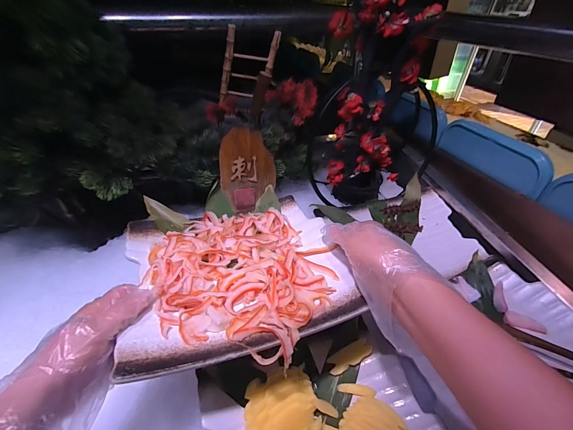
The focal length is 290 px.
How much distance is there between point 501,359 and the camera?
0.22 meters

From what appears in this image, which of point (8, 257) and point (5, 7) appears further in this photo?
point (8, 257)

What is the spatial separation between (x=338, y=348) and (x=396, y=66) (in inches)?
19.31

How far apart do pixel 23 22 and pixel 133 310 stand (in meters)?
0.34

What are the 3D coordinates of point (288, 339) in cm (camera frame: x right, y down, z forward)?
(0.2, 12.5, 29.2)

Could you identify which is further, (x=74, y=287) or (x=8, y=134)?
(x=74, y=287)

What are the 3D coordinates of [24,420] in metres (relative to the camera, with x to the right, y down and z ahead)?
(-0.187, 0.147, 0.207)

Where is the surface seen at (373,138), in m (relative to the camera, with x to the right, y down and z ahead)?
(0.177, -0.155, 0.588)

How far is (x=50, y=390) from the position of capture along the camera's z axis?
224mm

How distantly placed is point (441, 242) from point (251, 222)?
0.39 m

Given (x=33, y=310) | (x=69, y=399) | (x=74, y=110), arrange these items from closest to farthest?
(x=69, y=399) → (x=74, y=110) → (x=33, y=310)

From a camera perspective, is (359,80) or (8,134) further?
(359,80)

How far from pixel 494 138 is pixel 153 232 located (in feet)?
2.19

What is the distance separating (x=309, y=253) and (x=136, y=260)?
0.700ft

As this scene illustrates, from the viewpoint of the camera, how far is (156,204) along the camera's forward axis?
42.1 centimetres

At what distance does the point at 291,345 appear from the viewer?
0.29 m

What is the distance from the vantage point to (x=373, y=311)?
302 millimetres

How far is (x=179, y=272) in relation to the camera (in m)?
0.33

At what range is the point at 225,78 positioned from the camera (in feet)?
1.63

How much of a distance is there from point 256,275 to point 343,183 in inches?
14.74

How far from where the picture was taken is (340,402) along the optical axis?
1.254 feet

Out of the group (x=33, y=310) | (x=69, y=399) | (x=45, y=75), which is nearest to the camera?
(x=69, y=399)

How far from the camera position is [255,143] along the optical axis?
1.604ft
